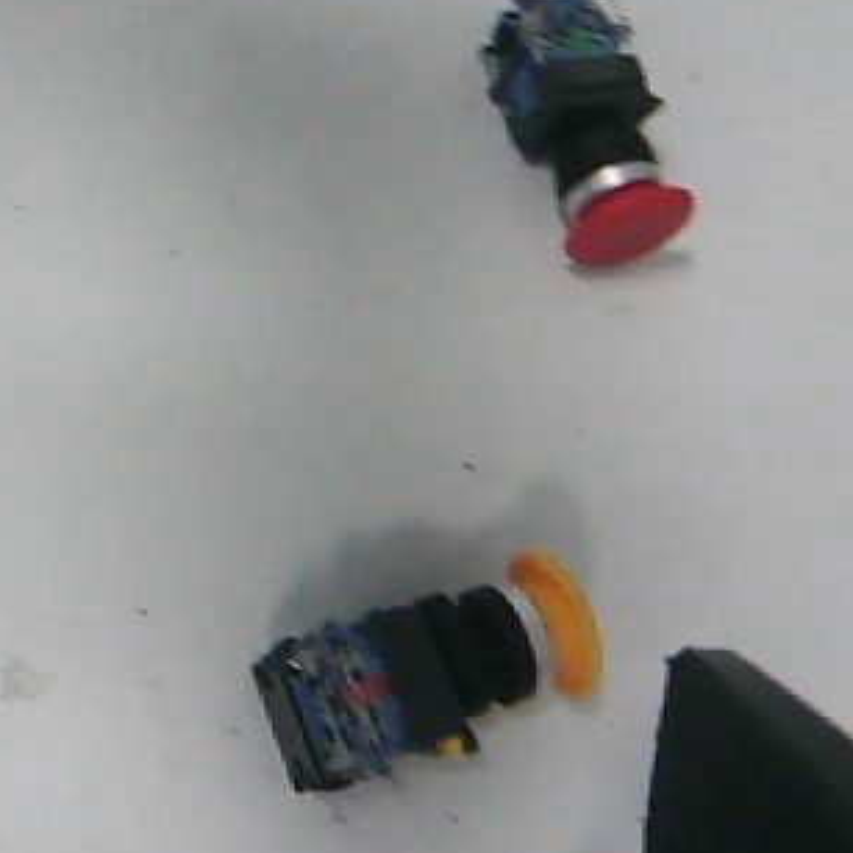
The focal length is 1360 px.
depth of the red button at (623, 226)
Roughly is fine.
About 15 inches

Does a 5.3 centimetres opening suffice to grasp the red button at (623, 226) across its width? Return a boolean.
True

